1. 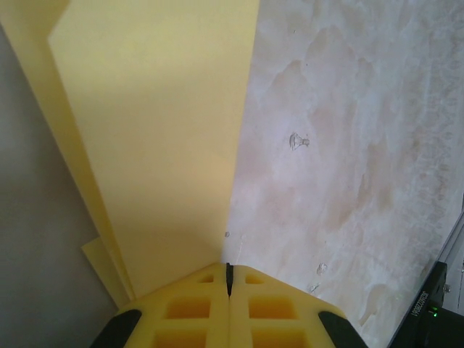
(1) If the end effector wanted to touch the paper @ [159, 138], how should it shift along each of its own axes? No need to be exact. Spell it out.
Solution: left sixteen millimetres; up fifty-one millimetres; back six millimetres
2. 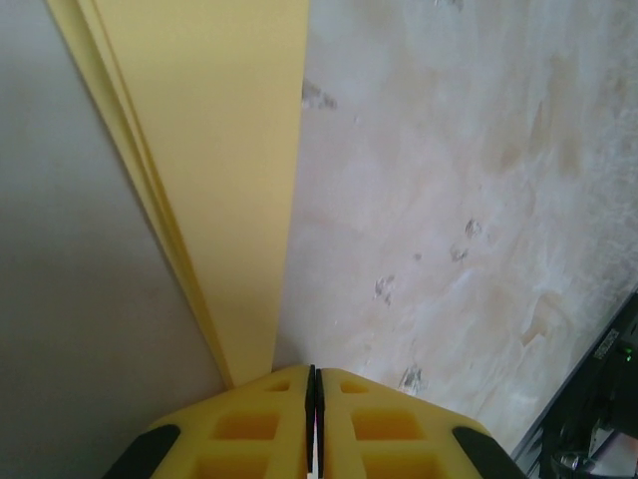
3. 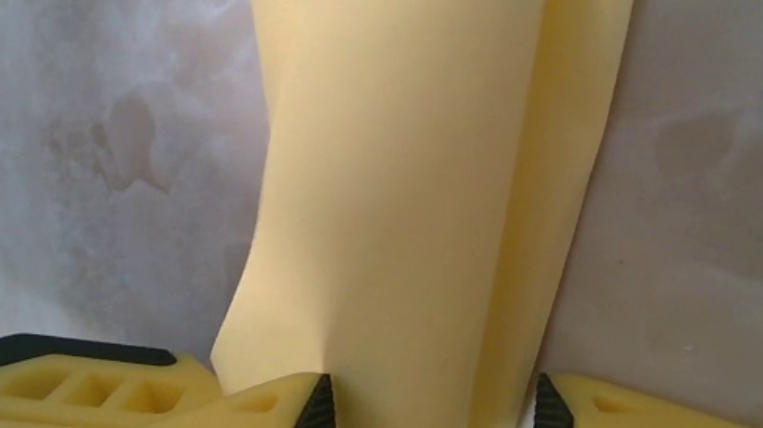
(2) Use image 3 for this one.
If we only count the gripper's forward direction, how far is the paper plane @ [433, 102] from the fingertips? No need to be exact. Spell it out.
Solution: nineteen millimetres
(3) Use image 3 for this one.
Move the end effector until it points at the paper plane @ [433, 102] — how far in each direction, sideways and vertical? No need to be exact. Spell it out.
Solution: left zero millimetres; up forty-one millimetres
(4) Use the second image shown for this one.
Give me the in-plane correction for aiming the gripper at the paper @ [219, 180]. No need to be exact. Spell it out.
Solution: left seventeen millimetres; up fifty-one millimetres
